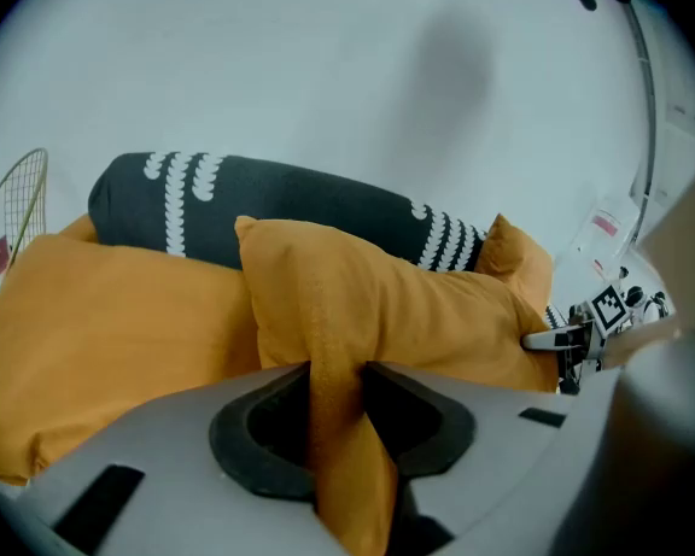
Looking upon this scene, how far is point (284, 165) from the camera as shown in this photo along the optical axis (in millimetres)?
329

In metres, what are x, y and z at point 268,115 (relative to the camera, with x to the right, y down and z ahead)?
(-0.158, -0.328, 0.272)

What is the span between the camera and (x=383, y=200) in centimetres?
39.1

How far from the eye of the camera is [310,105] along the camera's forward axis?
0.276m

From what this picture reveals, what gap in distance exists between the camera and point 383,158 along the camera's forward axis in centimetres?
37.0

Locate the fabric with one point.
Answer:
[399, 303]

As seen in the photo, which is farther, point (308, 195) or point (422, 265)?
point (422, 265)

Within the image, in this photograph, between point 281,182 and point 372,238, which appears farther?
point 372,238

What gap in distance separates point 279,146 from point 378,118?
22.1cm

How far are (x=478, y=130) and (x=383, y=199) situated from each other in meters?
0.339

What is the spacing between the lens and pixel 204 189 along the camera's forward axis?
0.917 feet

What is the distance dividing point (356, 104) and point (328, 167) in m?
0.149

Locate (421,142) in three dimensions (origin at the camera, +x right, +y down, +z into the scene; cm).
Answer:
(17.9, -31.8, 35.5)

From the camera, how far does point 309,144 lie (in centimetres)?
32.7

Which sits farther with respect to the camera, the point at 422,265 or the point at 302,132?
the point at 422,265

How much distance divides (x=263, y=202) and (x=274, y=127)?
163mm

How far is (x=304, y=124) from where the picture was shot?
29.9 cm

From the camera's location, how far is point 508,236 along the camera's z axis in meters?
0.384
